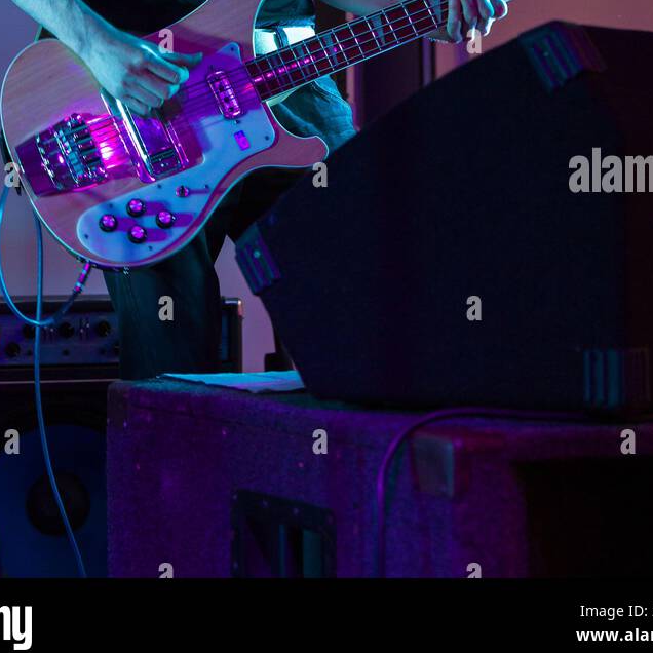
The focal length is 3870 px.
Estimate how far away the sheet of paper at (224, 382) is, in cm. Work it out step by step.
Endpoints: (165, 381), (301, 377)
True size ≈ 15.5 cm
Size in pixels = √((301 - 165)² + (381 - 377)²) = 136 px
Distance from the camera = focal length · true size / size in pixels = 3870 · 15.5 / 136 = 441.1 cm
